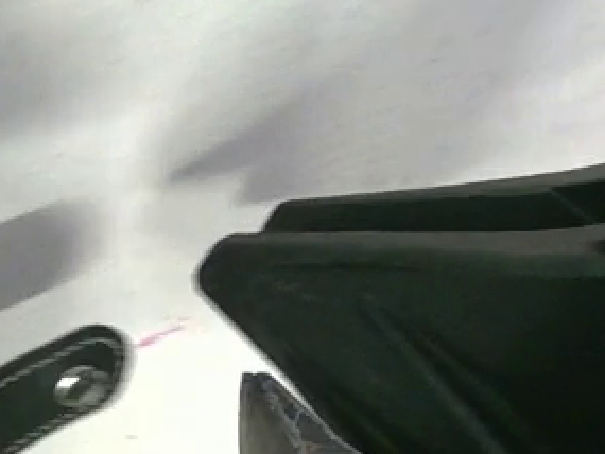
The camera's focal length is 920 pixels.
Find which of the surface at [296, 105] and the surface at [410, 357] lies farther from the camera.
Answer: the surface at [296, 105]
Find which of the surface at [79, 310] and the surface at [361, 391] lies farther from the camera.
Answer: the surface at [79, 310]
Find which of the surface at [402, 177] and the surface at [251, 117] lies farther from the camera.
Answer: the surface at [402, 177]
What distance separates the surface at [361, 391] from the surface at [296, 105]? No need to be exact. Write numbers in words.
Answer: eight centimetres
Please tell me the depth of the surface at [489, 302] as seen from the camera. No need to be exact. Write numbers in words.
Answer: sixteen centimetres
